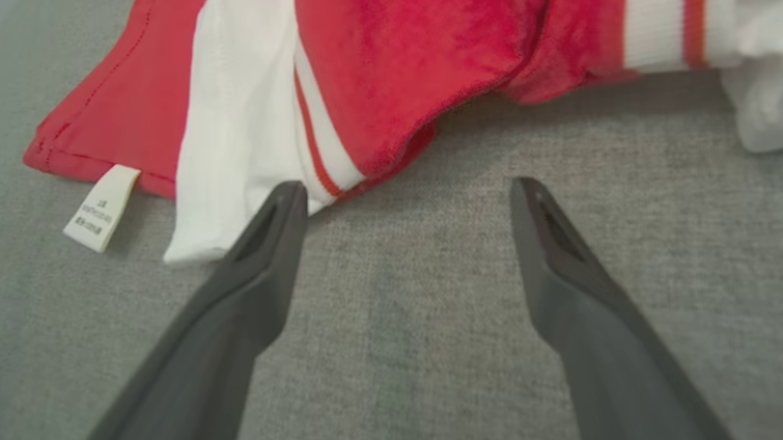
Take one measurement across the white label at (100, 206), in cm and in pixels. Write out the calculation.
True size ≈ 3.1 cm
Edges: (82, 244), (121, 166)
Size in the image = sqrt((121 - 82)^2 + (244 - 166)^2) = 87 px
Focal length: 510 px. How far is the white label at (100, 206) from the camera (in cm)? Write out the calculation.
Depth = focal length * true size / size in the image = 510 * 3.1 / 87 = 18.2 cm
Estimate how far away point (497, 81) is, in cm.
10.9
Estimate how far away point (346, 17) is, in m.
0.12
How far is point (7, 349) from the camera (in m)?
0.21
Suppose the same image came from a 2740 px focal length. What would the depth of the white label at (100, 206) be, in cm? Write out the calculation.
Depth = focal length * true size / size in the image = 2740 * 3.1 / 87 = 97.6 cm
